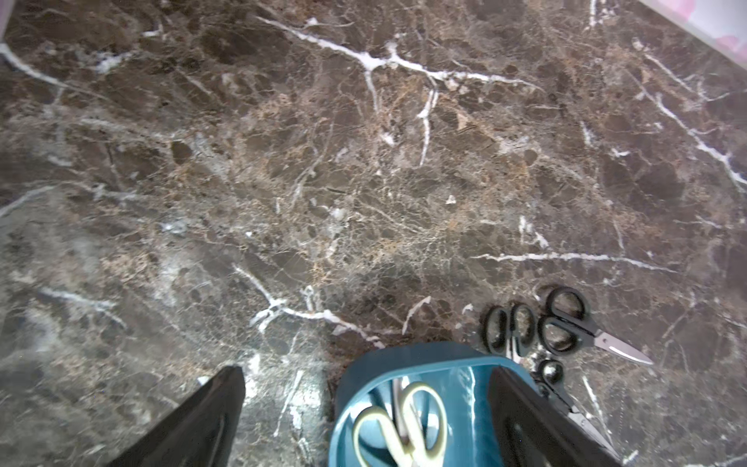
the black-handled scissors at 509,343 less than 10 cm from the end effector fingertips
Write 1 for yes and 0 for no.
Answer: 0
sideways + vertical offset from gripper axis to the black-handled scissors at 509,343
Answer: right by 14.8 cm / down by 12.7 cm
